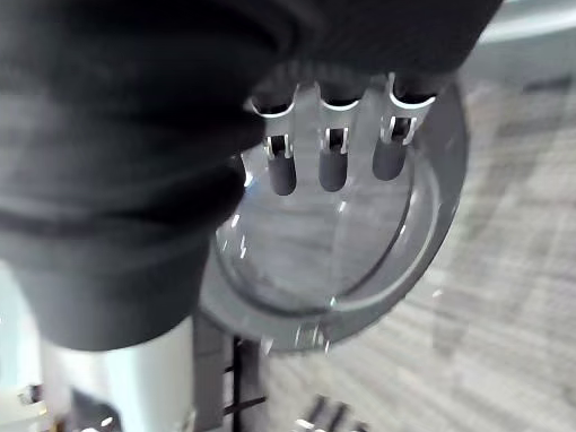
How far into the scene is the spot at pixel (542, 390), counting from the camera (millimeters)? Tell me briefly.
The spot at pixel (542, 390) is at a depth of 601 millimeters.
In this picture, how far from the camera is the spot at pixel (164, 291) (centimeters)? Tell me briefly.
In this image, the depth of the spot at pixel (164, 291) is roughly 7.3 centimeters.
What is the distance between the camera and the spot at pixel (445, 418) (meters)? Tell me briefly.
The camera is separated from the spot at pixel (445, 418) by 0.768 meters.
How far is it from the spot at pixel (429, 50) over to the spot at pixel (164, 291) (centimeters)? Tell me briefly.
Going straight from the spot at pixel (429, 50) to the spot at pixel (164, 291) covers 7.4 centimeters.
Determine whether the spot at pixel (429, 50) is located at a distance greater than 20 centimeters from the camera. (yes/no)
no
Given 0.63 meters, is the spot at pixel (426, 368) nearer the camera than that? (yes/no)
no
